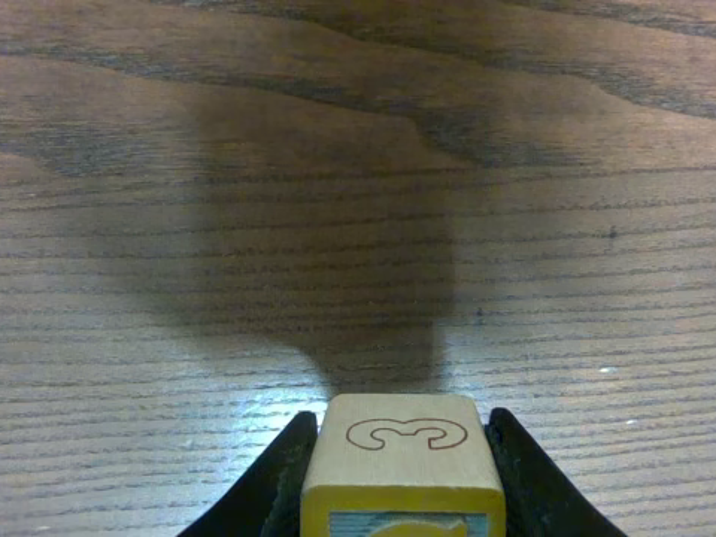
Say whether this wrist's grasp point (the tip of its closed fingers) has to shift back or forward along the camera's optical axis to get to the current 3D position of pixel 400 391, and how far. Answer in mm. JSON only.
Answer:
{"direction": "forward", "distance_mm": 25}

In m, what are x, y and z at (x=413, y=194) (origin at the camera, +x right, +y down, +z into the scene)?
(0.013, -0.017, 0.111)

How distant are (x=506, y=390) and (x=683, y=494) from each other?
66 mm

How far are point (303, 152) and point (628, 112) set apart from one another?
7.6cm

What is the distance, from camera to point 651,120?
0.361 ft

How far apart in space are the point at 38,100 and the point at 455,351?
0.348 ft

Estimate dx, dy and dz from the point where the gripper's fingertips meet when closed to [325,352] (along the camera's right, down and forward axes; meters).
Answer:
(-0.014, -0.014, 0.022)

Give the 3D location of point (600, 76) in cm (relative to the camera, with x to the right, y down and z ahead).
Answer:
(5.6, -4.4, 10.7)

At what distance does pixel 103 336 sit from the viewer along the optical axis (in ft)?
0.372

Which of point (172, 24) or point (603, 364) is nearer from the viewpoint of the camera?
point (172, 24)

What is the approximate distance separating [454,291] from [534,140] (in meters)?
0.040

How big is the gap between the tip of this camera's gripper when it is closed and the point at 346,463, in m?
0.021

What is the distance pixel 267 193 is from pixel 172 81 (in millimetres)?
30

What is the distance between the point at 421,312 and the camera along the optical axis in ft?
0.381

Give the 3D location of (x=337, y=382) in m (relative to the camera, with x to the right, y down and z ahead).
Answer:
(-0.005, 0.028, 0.119)

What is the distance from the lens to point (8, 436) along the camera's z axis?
0.117 metres

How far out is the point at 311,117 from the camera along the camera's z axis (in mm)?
106

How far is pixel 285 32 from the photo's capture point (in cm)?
10.2

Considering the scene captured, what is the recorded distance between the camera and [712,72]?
108 mm

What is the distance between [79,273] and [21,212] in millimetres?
17

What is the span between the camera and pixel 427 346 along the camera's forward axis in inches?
4.65

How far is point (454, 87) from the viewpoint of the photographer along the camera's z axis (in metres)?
0.106

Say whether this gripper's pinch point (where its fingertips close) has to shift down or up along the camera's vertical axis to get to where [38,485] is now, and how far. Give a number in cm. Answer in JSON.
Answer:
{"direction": "down", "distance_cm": 1.8}
